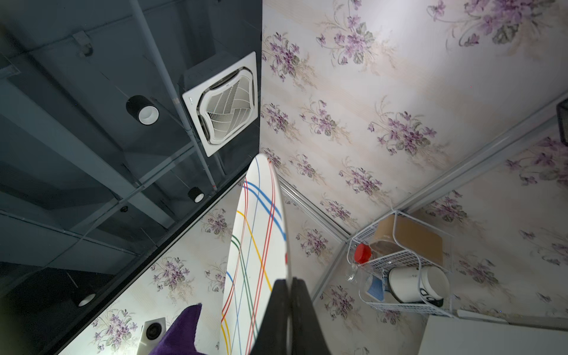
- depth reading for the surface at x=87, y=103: 190 cm
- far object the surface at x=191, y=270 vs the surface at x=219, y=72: The surface at x=219, y=72
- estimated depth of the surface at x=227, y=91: 215 cm
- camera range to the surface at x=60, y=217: 203 cm
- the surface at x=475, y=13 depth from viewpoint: 28 cm
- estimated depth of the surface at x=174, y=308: 71 cm
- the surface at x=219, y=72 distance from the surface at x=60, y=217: 213 cm
